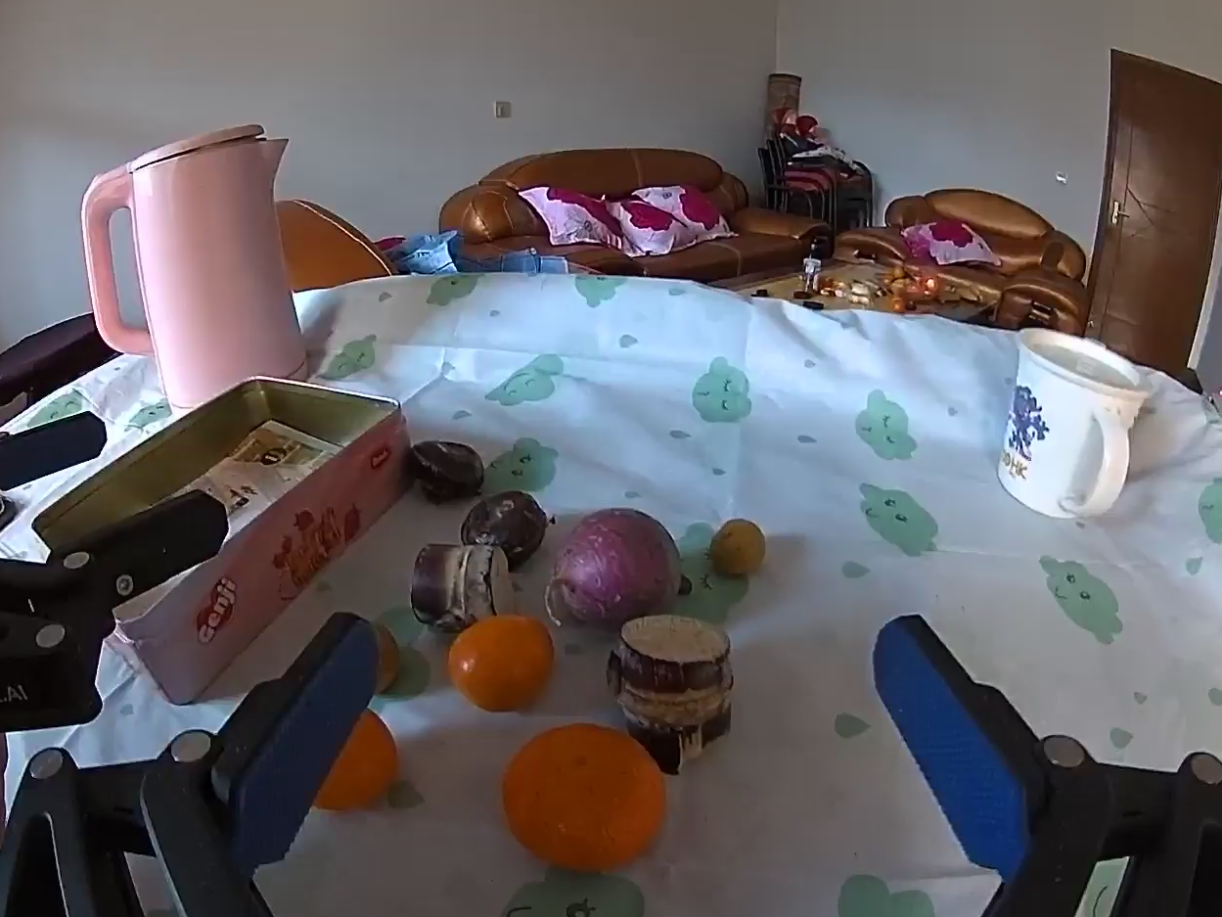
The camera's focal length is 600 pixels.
- Seen through the front of a slide of this image, which side holds the tall pink kettle, right or left?
- Left.
- From the viewpoint of someone facing the lens, which side is the red onion on when compared to the tall pink kettle, left or right?
- Left.
- If this photo were flipped upside down, would the red onion appear above the tall pink kettle?
- Yes.
